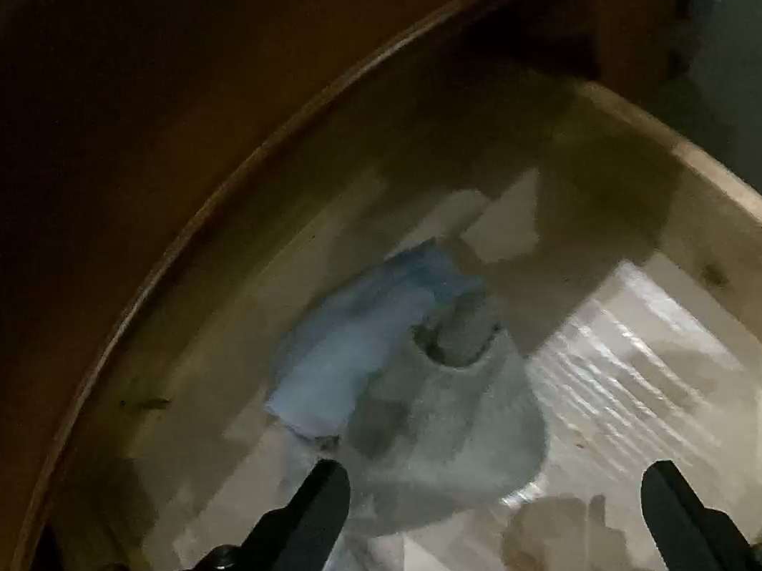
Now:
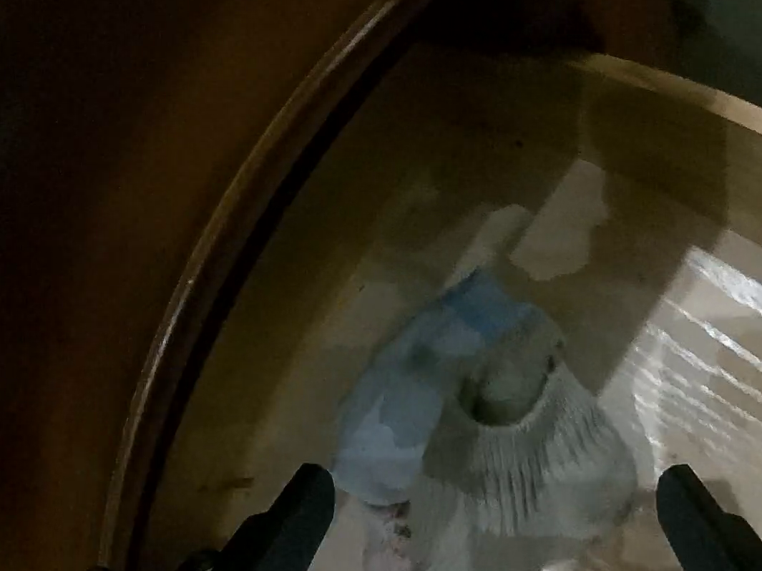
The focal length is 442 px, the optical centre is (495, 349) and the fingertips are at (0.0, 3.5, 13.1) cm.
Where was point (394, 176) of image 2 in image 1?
[374, 145]
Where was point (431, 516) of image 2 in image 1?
[362, 452]
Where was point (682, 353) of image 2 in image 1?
[599, 347]
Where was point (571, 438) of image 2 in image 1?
[496, 398]
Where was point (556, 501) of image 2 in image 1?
[474, 450]
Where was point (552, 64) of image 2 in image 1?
[555, 85]
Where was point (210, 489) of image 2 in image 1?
[127, 406]
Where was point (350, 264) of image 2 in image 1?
[309, 215]
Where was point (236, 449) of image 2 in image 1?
[159, 373]
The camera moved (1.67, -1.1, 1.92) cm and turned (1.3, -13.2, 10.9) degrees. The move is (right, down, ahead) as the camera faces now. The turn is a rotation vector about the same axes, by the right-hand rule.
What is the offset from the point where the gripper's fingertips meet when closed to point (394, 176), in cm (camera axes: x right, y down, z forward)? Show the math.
Match in image 1: (374, 145)
Lens distortion: too large to triangulate
Depth by eye ≈ 21.3 cm
Right of the camera ≈ -5.3 cm
Down from the camera ≈ -9.0 cm
Offset = (right, down, depth) − fingertips = (-5.3, -9.0, 21.3) − (0.0, 3.5, 13.1) = (-5.3, -12.5, 8.2) cm
Between the fingers? no
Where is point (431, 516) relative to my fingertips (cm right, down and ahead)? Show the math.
Match in image 1: (362, 452)
Lens distortion: small
With the camera's turn undone = (362, 452) rotated by (-1.3, 13.2, -10.9) degrees = (488, 472)
Parallax in x = 488 − 431 = 57 px
Pixels from centre = 488 − 495 = -7 px
Depth = (focal length × move right − pixels from centre × move ahead) / parallax = (442 × 1.67 − (-7) × 1.92) / 57 = (738.14 − (-13.44)) / 57 = 751.58 / 57 = 13.2 cm
Right of the camera ≈ -2.0 cm
Down from the camera ≈ 5.3 cm
Offset = (right, down, depth) − fingertips = (-2.0, 5.3, 13.2) − (0.0, 3.5, 13.1) = (-2.0, 1.8, 0.1) cm
Between the fingers? maybe
